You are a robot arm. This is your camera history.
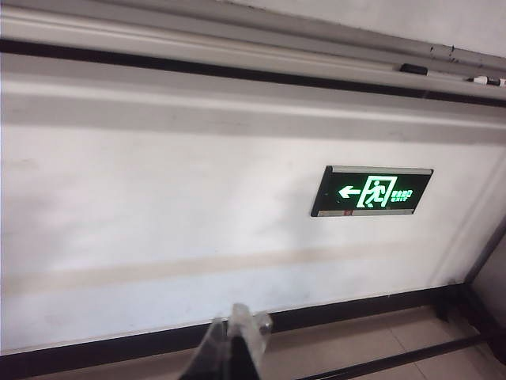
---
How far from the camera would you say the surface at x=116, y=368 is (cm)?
Along the camera's viewing axis, the surface at x=116, y=368 is 107.2 centimeters out.
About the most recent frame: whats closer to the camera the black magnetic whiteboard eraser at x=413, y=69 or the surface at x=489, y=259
Between the surface at x=489, y=259 and the black magnetic whiteboard eraser at x=413, y=69, the nearer to the camera turns out to be the black magnetic whiteboard eraser at x=413, y=69.
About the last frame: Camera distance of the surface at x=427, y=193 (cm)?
The z-distance from the camera to the surface at x=427, y=193 is 115.9 centimeters.
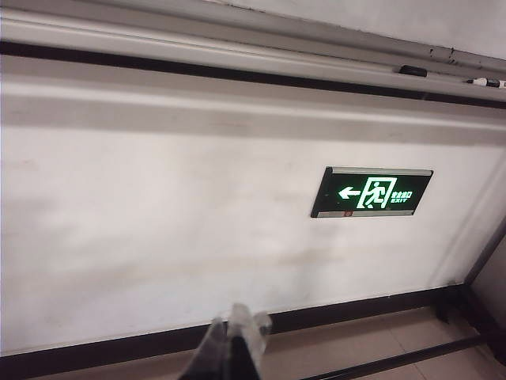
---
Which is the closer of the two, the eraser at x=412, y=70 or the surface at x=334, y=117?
Checking the eraser at x=412, y=70 against the surface at x=334, y=117, the one with less depth is the eraser at x=412, y=70.
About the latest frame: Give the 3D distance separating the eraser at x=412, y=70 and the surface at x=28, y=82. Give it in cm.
The segment joining the eraser at x=412, y=70 and the surface at x=28, y=82 has a length of 60.9 centimeters.
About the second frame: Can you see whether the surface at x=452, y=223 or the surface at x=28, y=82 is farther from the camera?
Of the two, the surface at x=452, y=223 and the surface at x=28, y=82, the farther is the surface at x=452, y=223.
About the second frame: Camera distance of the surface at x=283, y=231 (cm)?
The range from the camera to the surface at x=283, y=231 is 103.2 centimeters.
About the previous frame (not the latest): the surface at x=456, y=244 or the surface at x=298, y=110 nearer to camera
Checking the surface at x=456, y=244 against the surface at x=298, y=110, the one with less depth is the surface at x=298, y=110.
